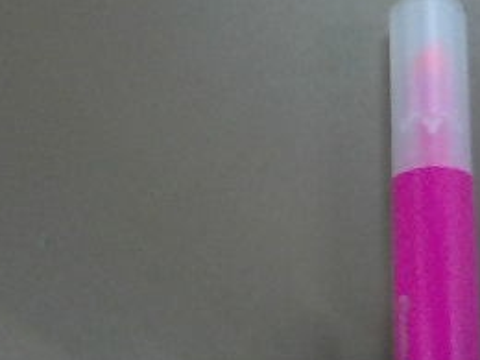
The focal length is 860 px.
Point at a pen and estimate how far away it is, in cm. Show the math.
Pixel: (438, 312)
Edges: (395, 292), (476, 291)
Size in pixels = √((476 − 395)² + (292 − 291)²) = 81 px
True size ≈ 1.5 cm
Distance = focal length × true size / size in pixels = 860 × 1.5 / 81 = 15.9 cm
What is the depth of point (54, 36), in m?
0.180
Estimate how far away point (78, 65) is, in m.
0.178
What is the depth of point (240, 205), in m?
0.170
